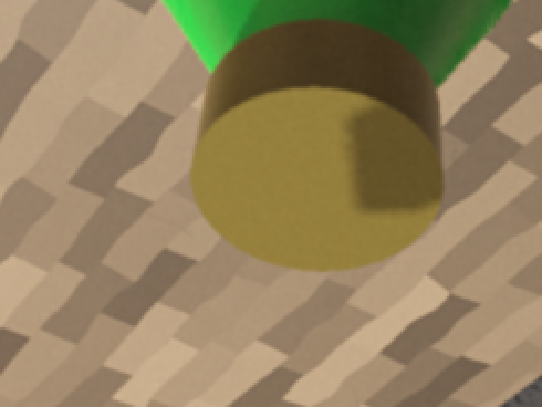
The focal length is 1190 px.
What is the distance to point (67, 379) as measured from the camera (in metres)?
0.485

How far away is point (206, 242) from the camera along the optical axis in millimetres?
426

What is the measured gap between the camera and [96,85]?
38.0 cm

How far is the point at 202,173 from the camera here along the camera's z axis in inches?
5.61

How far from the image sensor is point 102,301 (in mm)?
452

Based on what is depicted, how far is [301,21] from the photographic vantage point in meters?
0.142

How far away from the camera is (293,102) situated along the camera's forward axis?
134 millimetres

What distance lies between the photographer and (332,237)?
0.487 ft

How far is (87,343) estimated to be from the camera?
46.9 cm
